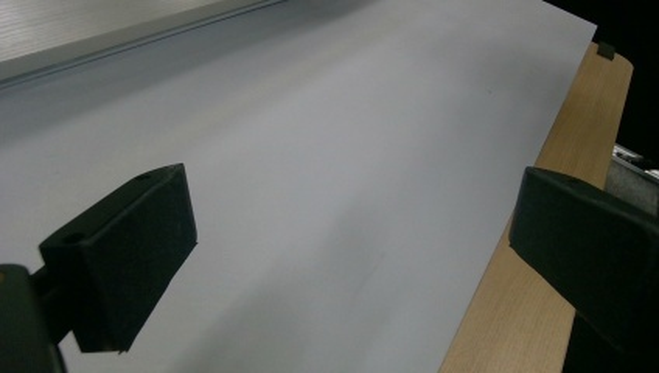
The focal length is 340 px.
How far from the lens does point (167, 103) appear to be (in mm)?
198

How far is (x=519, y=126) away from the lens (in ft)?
0.87

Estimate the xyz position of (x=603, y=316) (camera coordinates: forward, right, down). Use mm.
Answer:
(66, 54, 25)

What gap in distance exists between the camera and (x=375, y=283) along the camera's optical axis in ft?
0.51

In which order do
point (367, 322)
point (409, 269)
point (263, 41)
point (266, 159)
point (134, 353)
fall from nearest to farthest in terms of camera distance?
point (134, 353)
point (367, 322)
point (409, 269)
point (266, 159)
point (263, 41)

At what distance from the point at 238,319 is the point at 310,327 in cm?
2.9

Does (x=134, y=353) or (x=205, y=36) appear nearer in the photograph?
(x=134, y=353)

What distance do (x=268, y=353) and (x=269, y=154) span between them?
103 mm

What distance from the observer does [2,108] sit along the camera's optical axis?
172 mm

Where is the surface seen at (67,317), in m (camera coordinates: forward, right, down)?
(0.061, -0.048, 0.024)

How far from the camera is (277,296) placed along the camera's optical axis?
0.465ft

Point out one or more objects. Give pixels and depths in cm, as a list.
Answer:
- wooden strip [529, 299]: 16.7 cm

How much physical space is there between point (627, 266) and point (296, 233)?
4.86 inches

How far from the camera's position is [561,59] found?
362mm

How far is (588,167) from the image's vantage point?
25.6cm

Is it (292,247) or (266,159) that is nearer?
(292,247)

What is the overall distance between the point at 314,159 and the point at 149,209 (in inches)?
5.01

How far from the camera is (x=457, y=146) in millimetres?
231
